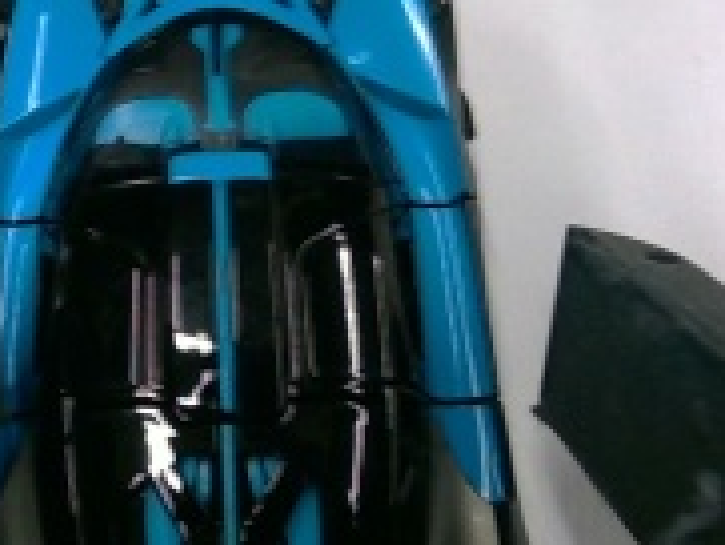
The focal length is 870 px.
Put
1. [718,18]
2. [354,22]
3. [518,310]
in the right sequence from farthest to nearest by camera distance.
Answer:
[718,18] → [518,310] → [354,22]

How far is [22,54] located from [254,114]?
0.102 feet

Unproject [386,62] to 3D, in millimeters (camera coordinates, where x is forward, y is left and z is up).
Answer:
(105, -3, 25)

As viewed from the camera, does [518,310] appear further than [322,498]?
Yes

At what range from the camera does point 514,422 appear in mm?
130

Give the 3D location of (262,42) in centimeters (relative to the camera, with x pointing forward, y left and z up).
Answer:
(10.4, 1.2, 2.8)

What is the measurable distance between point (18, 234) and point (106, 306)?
14 millimetres

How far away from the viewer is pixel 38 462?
0.083m

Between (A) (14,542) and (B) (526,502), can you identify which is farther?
(B) (526,502)

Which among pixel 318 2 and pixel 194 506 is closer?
pixel 194 506

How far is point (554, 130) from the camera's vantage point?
149 millimetres

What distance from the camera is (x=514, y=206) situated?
14.3 cm

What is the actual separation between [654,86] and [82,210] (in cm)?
10.3

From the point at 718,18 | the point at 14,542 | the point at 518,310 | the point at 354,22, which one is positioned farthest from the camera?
the point at 718,18

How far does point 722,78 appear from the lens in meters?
0.157

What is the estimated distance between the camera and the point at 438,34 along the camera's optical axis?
110mm

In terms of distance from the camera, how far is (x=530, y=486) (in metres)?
0.127

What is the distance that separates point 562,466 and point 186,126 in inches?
2.80

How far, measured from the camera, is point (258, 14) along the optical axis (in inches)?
4.14

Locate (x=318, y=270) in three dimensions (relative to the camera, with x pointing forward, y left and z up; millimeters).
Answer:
(93, 5, 0)

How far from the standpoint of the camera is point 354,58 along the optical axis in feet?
0.344

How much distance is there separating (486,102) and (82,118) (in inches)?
2.96

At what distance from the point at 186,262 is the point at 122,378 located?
0.044ft
